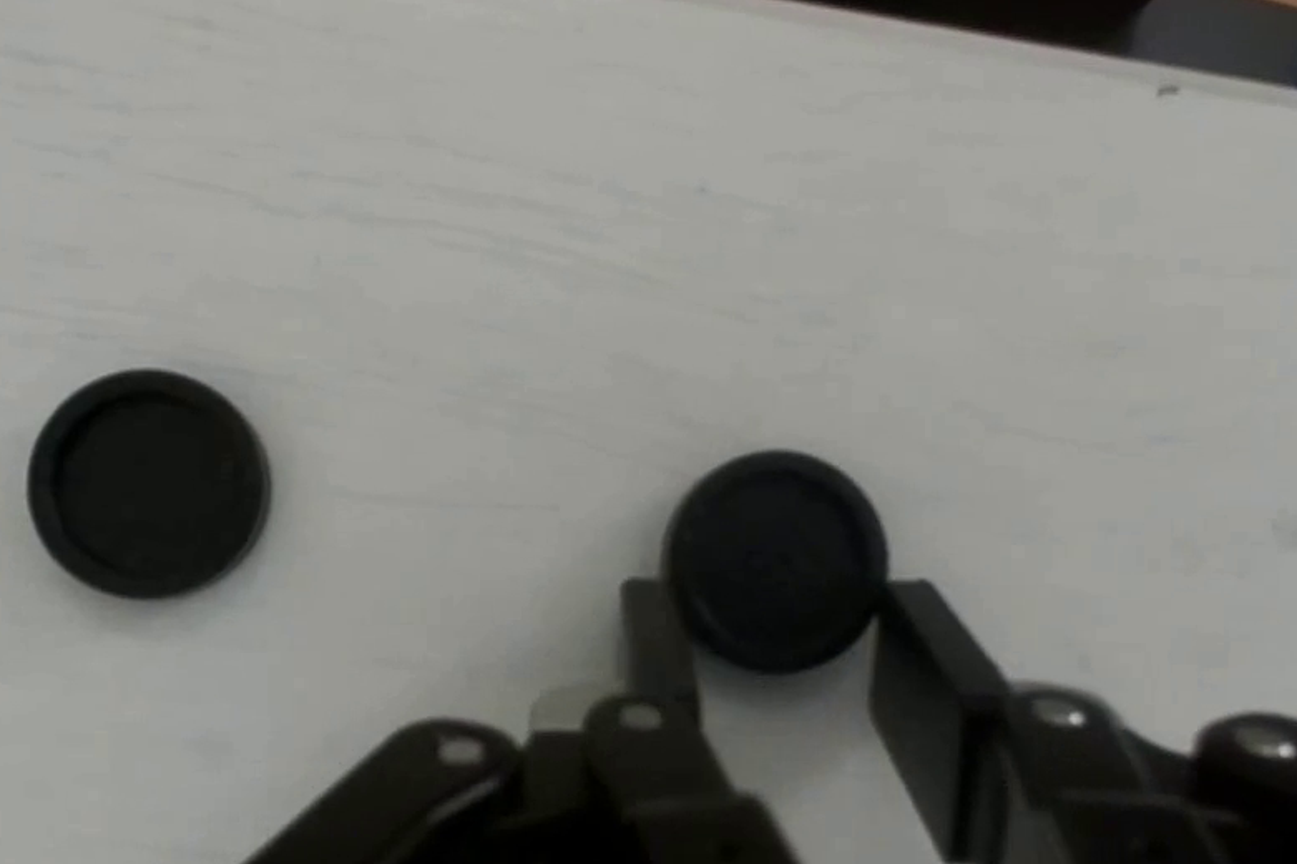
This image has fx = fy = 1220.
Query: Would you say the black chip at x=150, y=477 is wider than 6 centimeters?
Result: No.
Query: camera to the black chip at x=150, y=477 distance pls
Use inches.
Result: 6.5
